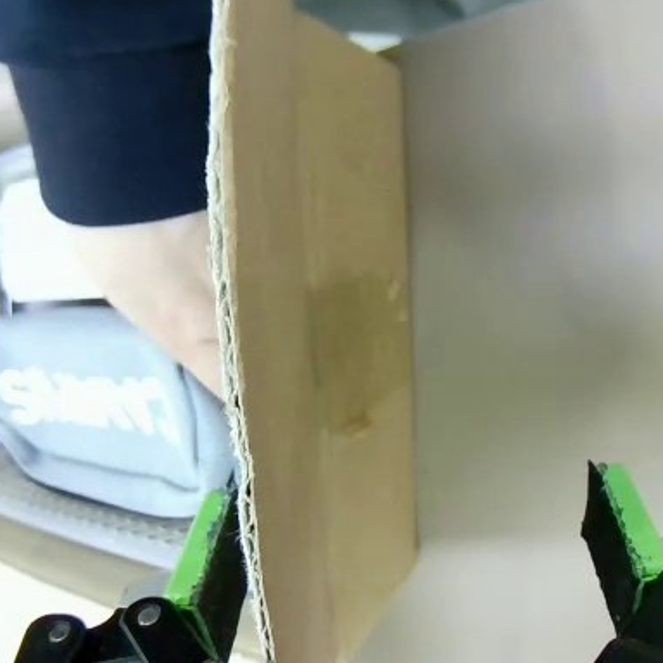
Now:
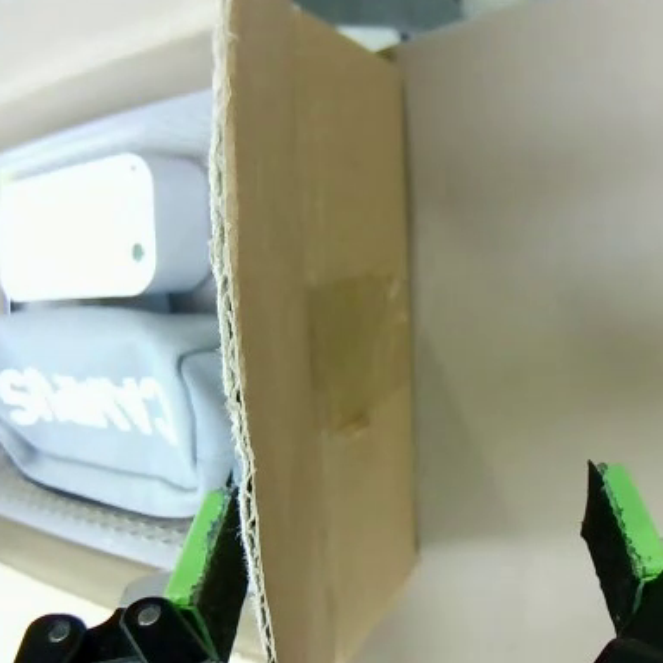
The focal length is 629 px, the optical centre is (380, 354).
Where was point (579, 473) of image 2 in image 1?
[578, 473]
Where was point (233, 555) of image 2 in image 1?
[233, 556]
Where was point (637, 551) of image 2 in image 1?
on the gripper
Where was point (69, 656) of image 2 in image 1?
on the gripper
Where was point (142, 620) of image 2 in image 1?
on the gripper
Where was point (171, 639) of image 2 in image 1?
on the gripper
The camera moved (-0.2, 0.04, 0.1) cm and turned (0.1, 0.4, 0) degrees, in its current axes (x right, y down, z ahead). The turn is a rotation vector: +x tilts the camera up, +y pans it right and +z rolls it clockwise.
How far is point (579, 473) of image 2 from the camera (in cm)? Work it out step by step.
Match in image 1: (578, 473)
Lens distortion: too large to triangulate
Depth by eye ≈ 26.0 cm
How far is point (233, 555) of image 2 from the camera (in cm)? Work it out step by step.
Match in image 1: (233, 556)
Lens distortion: too large to triangulate
Depth by eye ≈ 12.8 cm
